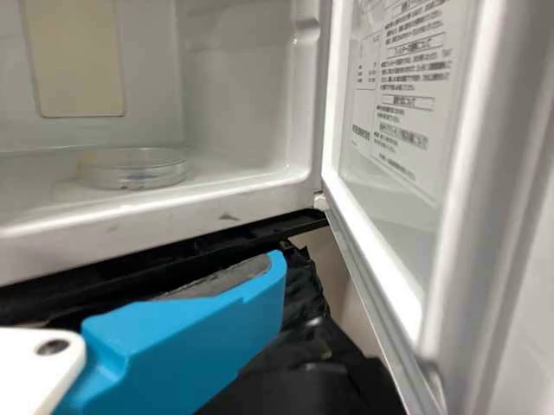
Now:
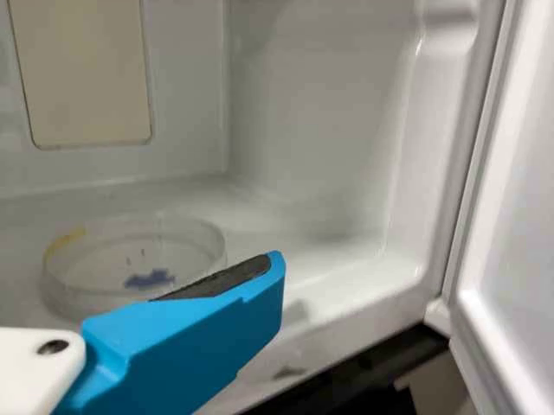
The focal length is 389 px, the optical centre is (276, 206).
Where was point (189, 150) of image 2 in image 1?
[154, 122]
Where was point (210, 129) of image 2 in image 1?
[169, 107]
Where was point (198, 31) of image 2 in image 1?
[158, 36]
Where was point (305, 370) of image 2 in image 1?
[239, 219]
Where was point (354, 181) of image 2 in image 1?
[268, 127]
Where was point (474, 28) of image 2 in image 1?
[319, 28]
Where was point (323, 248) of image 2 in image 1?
[250, 169]
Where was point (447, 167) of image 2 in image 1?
[315, 107]
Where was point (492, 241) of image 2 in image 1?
[336, 143]
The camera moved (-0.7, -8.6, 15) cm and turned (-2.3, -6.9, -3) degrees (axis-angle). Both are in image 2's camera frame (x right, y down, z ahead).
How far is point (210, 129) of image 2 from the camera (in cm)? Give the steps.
Same point in image 1: (169, 107)
Lens distortion: small
With the camera's turn undone = (169, 107) rotated by (2.3, 6.9, 3) degrees = (223, 89)
Shift in y = 89 − 129 = -40 px
Pixels from centre = 89 − 206 = -117 px
Depth = (focal length × move down − pixels from centre × move ahead) / shift = (389 × (-8.6) − (-117) × 15) / (-40) = (-3345.4 − (-1755)) / (-40) = -1590.4 / (-40) = 39.8 cm
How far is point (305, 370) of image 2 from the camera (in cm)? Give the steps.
Same point in image 1: (239, 219)
Lens distortion: small
With the camera's turn undone = (239, 219) rotated by (2.3, 6.9, 3) degrees = (286, 203)
Shift in y = 203 − 370 = -167 px
Pixels from centre = 203 − 206 = -3 px
Depth = (focal length × move down − pixels from centre × move ahead) / shift = (389 × (-8.6) − (-3) × 15) / (-167) = (-3345.4 − (-45)) / (-167) = -3300.4 / (-167) = 19.8 cm
